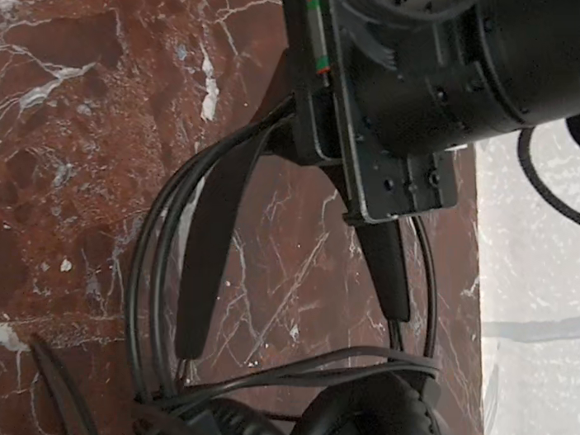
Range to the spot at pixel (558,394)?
679 millimetres
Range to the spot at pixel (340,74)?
215 millimetres
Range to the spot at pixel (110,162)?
350 millimetres
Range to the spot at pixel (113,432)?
334 millimetres
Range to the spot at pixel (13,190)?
306 millimetres
